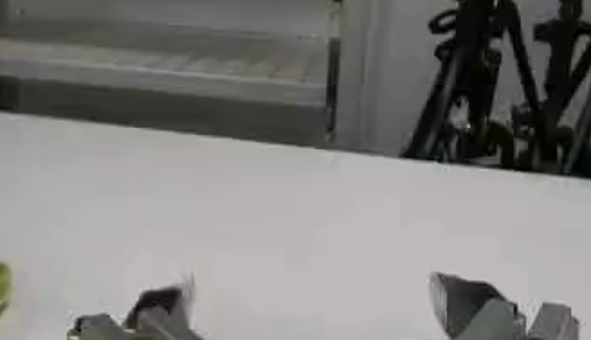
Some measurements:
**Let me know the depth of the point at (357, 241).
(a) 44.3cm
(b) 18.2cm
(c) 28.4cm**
a

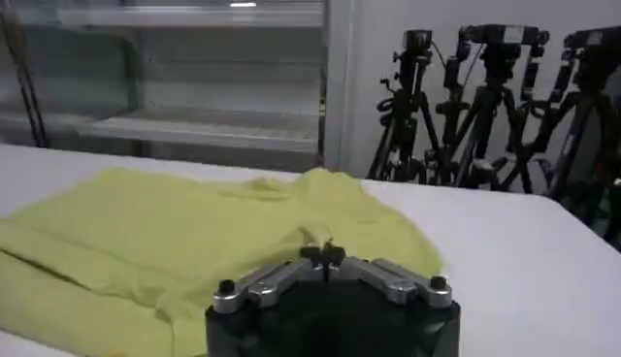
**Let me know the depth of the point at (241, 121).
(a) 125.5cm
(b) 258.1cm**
a

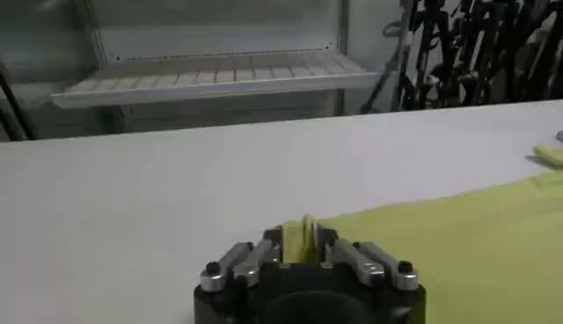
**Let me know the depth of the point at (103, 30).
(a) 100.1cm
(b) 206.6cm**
a

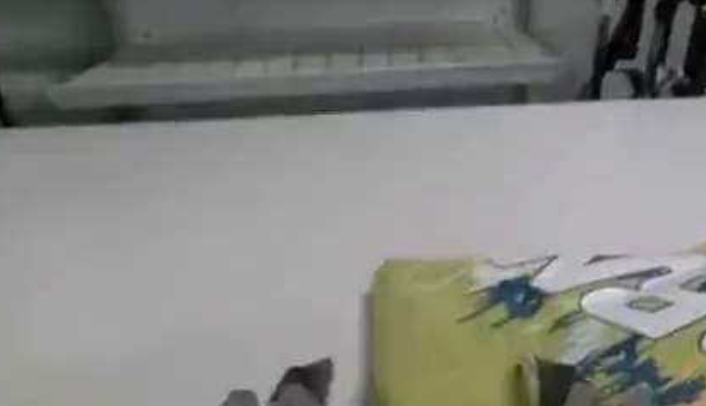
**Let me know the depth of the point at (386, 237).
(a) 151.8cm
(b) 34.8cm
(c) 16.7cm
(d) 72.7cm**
b

